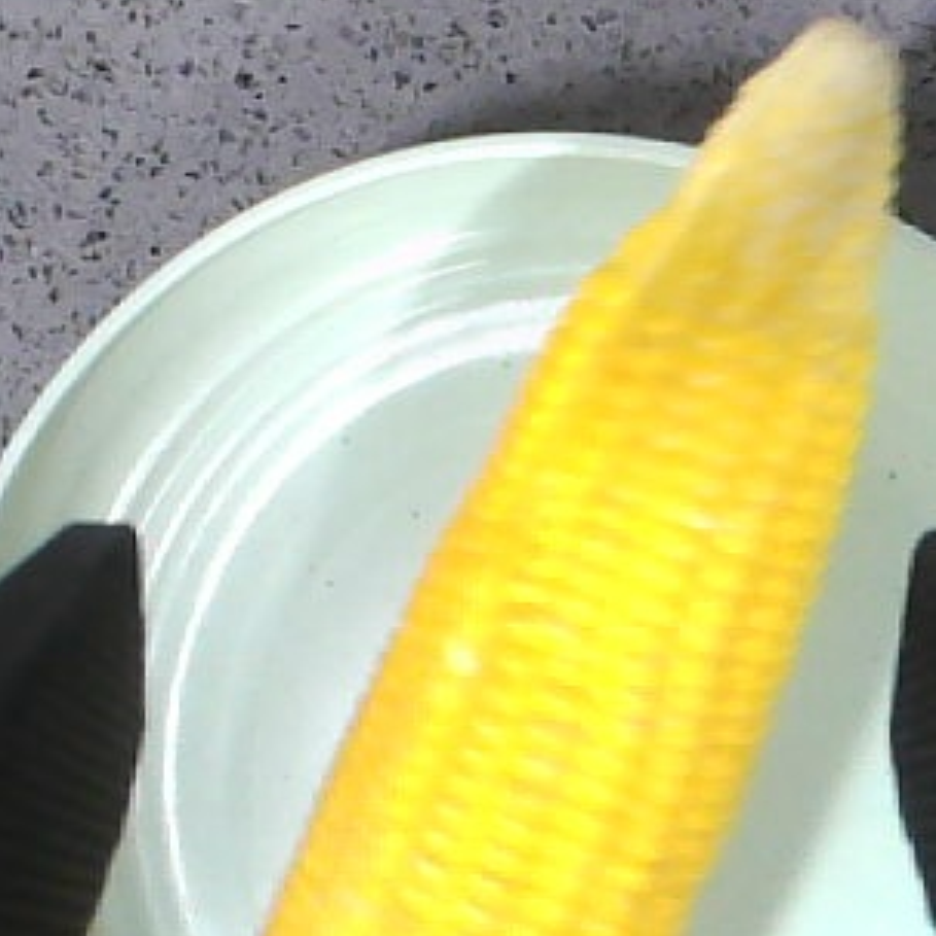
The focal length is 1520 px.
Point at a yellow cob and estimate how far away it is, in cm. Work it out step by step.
Location: (542, 770)
Edge pixels: (464, 505), (796, 641)
Size in pixels = √((796 − 464)² + (641 − 505)²) = 359 px
True size ≈ 3.6 cm
Distance = focal length × true size / size in pixels = 1520 × 3.6 / 359 = 15.2 cm
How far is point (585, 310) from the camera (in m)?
0.16
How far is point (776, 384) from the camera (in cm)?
15.4
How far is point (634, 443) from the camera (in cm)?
15.3
